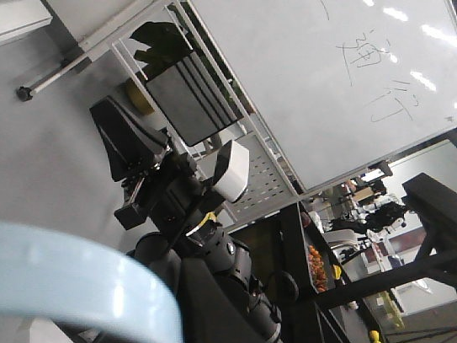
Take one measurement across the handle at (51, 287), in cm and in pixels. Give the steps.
True span ≈ 1.3 cm
Edges: (45, 318), (64, 233)
Apparent span = √((64 − 45)² + (318 − 233)²) = 87 px
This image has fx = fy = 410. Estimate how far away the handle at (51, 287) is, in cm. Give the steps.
Depth = focal length × true span ÷ apparent span = 410 × 1.3 ÷ 87 = 6.1 cm
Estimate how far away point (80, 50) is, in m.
2.341
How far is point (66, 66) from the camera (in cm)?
216.0
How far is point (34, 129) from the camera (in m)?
1.841
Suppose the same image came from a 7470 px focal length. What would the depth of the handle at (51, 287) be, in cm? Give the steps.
Depth = focal length × true span ÷ apparent span = 7470 × 1.3 ÷ 87 = 111.6 cm
